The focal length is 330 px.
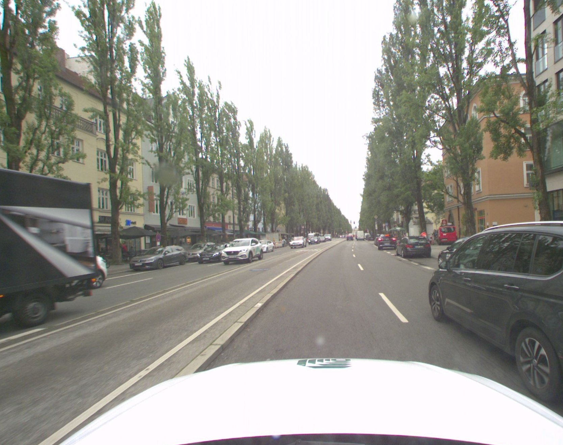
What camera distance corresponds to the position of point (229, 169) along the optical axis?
47352mm

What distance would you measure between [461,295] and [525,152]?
50.6 feet

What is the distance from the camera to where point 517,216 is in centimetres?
3106

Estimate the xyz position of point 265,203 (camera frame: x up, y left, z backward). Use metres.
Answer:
(3.37, 2.56, -60.55)

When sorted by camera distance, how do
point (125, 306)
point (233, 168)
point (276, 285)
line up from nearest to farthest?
point (125, 306) → point (276, 285) → point (233, 168)

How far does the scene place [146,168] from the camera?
41.2 m

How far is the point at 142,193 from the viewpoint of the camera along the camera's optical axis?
33.5 meters

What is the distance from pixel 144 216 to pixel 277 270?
3002cm

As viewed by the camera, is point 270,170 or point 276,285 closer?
point 276,285

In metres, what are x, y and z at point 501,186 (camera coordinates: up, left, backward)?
(3.73, -22.80, -31.56)

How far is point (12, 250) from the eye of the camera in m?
7.07

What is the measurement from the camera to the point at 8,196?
7.11m

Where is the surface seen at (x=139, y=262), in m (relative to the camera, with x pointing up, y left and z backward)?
(-2.53, 8.75, -21.78)

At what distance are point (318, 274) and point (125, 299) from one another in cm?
653

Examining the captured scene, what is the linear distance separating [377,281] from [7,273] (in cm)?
910

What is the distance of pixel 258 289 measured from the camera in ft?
29.9

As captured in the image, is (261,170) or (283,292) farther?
(261,170)

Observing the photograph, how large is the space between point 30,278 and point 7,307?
0.71 metres

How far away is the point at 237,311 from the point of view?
6.41m

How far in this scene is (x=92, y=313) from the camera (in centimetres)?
779

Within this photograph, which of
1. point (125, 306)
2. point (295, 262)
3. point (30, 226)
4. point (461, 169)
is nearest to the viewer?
point (30, 226)

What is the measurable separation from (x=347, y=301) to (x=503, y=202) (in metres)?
32.6

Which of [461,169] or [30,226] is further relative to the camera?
[461,169]
